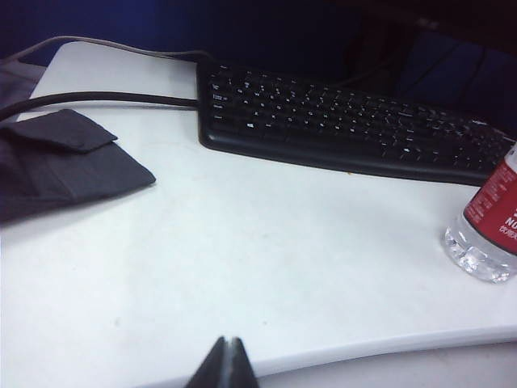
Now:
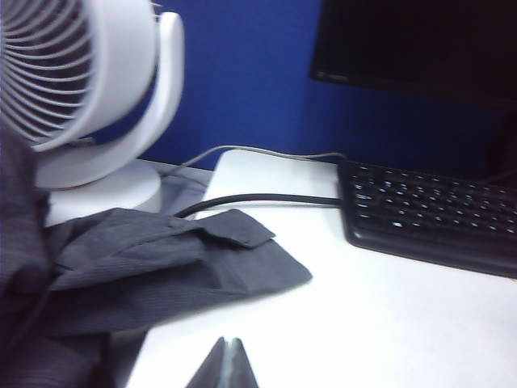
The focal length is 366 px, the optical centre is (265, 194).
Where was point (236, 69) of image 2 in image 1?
out of view
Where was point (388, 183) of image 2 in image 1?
[246, 84]
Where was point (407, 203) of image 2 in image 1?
[263, 104]
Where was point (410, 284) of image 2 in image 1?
[257, 182]
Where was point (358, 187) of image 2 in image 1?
[215, 87]
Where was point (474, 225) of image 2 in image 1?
[322, 125]
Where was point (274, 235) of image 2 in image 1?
[115, 138]
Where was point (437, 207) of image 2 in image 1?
[291, 108]
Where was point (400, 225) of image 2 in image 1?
[253, 126]
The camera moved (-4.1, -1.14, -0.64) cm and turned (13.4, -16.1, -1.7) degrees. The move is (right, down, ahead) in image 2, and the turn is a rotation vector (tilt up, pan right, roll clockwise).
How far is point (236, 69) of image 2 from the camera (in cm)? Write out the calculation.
Same point in image 1: out of view, so can't triangulate
Depth ≈ 49.2 cm
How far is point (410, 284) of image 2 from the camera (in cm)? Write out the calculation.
Same point in image 1: (257, 182)
Lens distortion: small
Without the rotation = (257, 182) rotated by (-13.4, 16.1, 1.7) degrees = (362, 272)
Shift in x = 362 − 410 = -48 px
Pixels from centre = 362 − 265 = 97 px
Depth = (focal length × move right − pixels from centre × move ahead) / shift = (366 × (-4.1) − 97 × (-0.64)) / (-48) = (-1500.6 − (-62.08)) / (-48) = -1438.52 / (-48) = 30.0 cm
